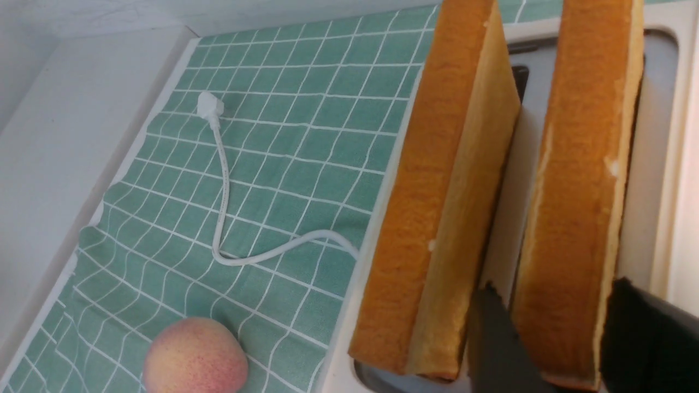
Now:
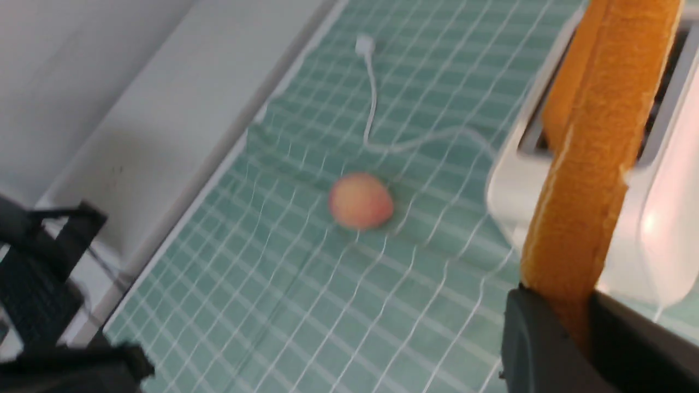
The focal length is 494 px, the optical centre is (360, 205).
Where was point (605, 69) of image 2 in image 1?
moved
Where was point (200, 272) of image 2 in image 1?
out of view
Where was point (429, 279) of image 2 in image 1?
out of view
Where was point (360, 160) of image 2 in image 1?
[210, 280]
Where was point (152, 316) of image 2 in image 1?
out of view
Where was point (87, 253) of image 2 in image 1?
out of view
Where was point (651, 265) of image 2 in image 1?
out of view
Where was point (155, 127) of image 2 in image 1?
out of view
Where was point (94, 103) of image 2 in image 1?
out of view
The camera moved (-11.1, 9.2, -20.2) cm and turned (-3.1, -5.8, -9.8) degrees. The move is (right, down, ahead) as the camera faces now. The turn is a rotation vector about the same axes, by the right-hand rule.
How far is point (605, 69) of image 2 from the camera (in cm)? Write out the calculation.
In image 1: it moved, so can't triangulate
Depth by eye ≈ 9.6 cm
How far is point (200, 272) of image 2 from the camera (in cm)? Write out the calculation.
In image 1: out of view, so can't triangulate
Depth by eye ≈ 81.4 cm
